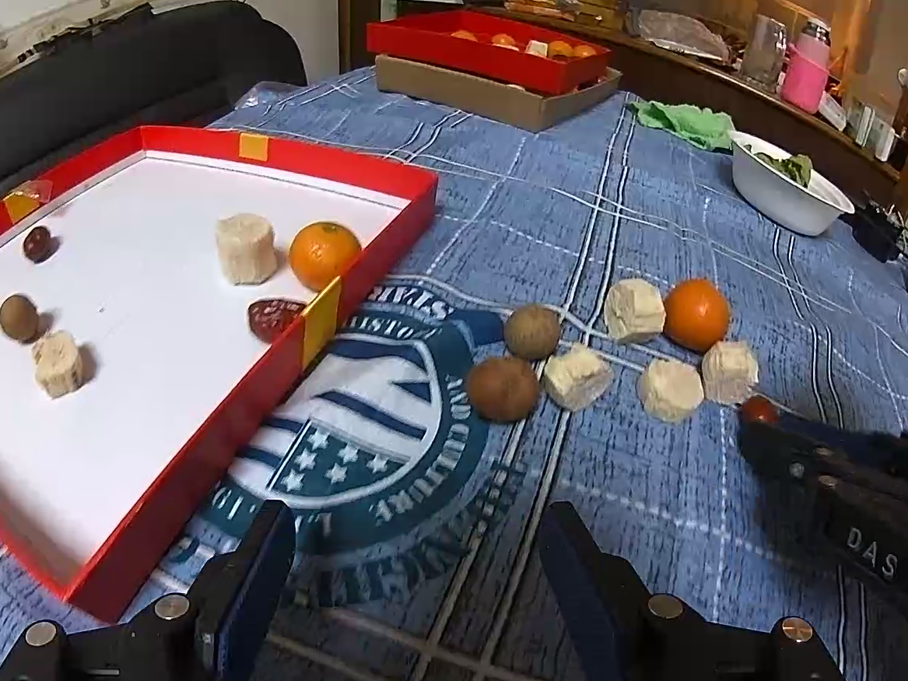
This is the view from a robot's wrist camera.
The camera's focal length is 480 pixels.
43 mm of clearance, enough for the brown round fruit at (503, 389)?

yep

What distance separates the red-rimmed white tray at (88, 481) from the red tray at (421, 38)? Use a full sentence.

The estimated distance from the red tray at (421, 38) to the red-rimmed white tray at (88, 481) is 506 mm.

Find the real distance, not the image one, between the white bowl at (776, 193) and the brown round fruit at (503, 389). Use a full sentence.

Measured point to point, the white bowl at (776, 193) and the brown round fruit at (503, 389) are 370 mm apart.

